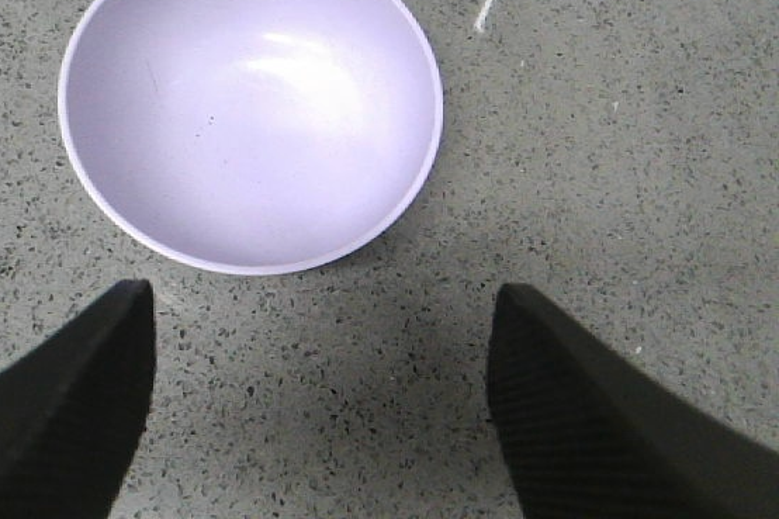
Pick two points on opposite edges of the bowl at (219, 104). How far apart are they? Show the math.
True size: about 13.1 cm
Endpoints: (59, 104), (440, 104)
Size in the image = 440 - 59 = 381 px
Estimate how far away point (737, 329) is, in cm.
29.6
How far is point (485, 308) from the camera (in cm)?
28.6
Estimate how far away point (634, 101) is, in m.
0.334
